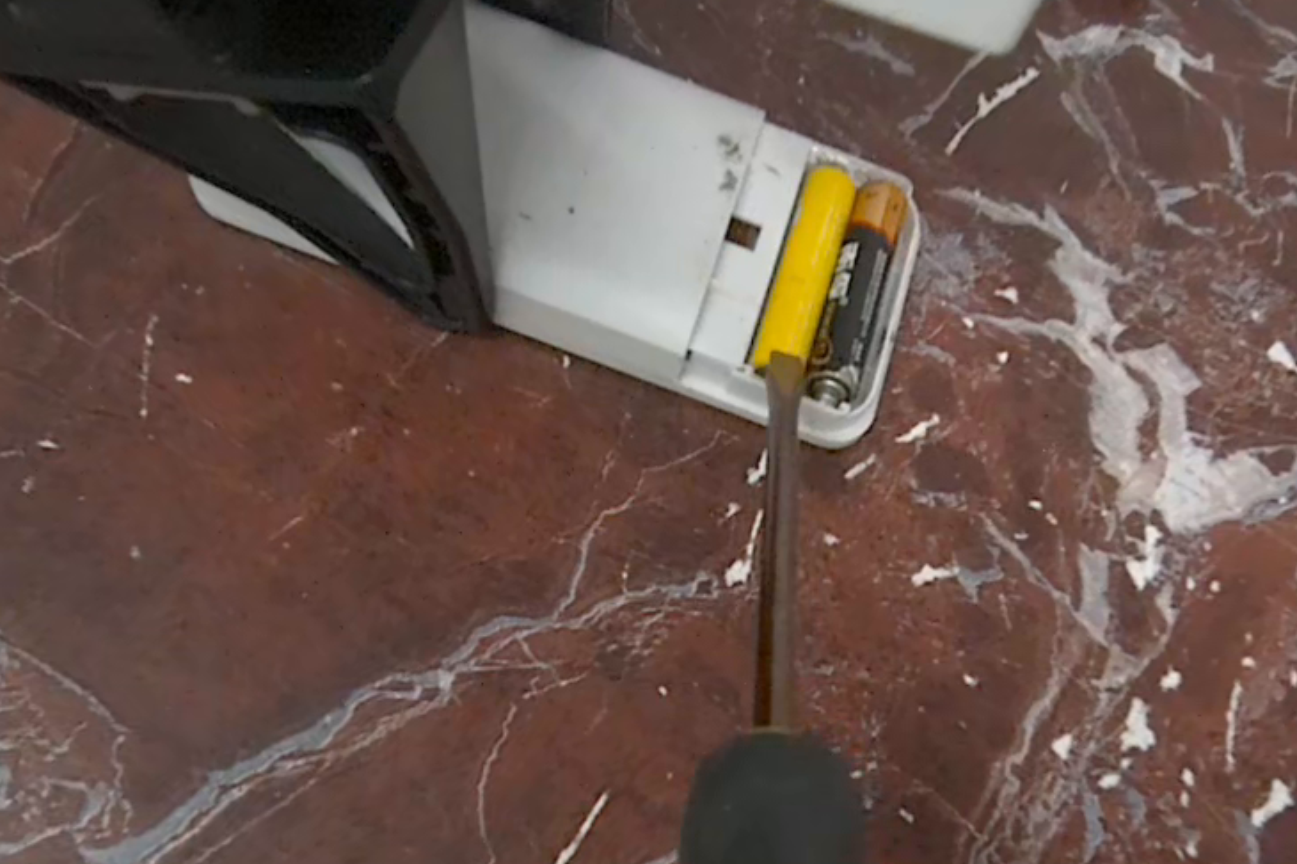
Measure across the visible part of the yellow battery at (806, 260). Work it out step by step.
Real size ~ 3.7 cm
Edge pixels: (780, 356), (833, 166)
Size in the image = sqrt((833 - 780)**2 + (356 - 166)**2) = 197 px
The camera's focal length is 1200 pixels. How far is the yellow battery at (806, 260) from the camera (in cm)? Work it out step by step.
Depth = focal length * real size / size in the image = 1200 * 3.7 / 197 = 22.5 cm
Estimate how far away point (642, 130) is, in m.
0.221
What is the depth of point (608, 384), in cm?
22.3
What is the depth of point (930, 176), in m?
0.252
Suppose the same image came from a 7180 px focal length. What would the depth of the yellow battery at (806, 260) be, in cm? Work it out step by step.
Depth = focal length * real size / size in the image = 7180 * 3.7 / 197 = 134.9 cm
